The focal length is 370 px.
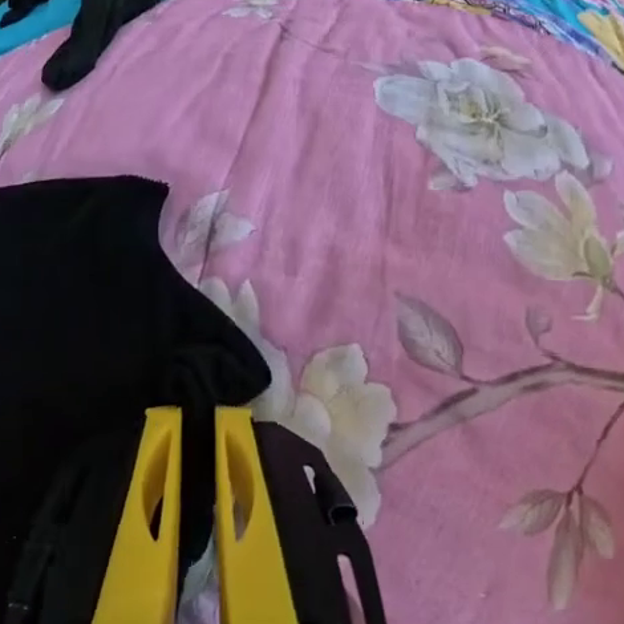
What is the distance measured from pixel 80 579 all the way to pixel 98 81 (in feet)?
1.18

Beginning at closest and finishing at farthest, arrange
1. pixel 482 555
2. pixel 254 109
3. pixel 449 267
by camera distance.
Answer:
pixel 482 555 → pixel 449 267 → pixel 254 109

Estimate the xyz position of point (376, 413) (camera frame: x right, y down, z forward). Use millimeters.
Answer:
(30, 43, 162)

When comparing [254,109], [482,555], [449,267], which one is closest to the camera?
[482,555]

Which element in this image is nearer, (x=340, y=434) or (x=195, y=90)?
(x=340, y=434)

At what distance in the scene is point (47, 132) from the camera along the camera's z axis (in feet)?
0.82

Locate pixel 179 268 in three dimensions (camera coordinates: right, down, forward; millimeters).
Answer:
(-70, -26, 196)

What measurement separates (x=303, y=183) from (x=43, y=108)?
0.27 m

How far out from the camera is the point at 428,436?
157 mm

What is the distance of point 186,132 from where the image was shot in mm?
223

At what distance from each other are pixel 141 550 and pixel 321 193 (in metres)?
0.18

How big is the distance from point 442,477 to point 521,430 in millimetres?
42

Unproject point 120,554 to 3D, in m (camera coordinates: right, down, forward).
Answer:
(-0.035, 0.046, 0.054)

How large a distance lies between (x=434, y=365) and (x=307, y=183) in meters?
0.11

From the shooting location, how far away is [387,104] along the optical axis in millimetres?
220

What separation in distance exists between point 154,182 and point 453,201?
16.4cm

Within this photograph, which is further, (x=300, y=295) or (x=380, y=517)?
(x=300, y=295)

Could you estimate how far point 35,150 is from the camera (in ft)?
0.80

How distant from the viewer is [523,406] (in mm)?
157

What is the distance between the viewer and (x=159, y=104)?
0.24 m

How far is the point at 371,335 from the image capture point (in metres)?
0.17

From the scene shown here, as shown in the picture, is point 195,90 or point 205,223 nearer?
point 205,223

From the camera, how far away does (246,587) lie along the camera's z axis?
0.06m
